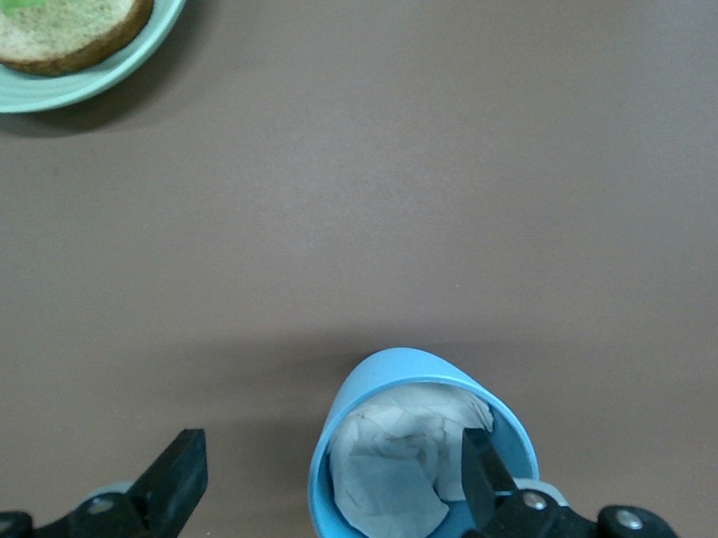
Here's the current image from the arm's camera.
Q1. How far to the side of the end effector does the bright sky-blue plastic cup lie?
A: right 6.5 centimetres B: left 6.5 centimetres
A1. A

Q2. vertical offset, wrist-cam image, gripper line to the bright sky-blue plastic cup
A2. Up 0.4 centimetres

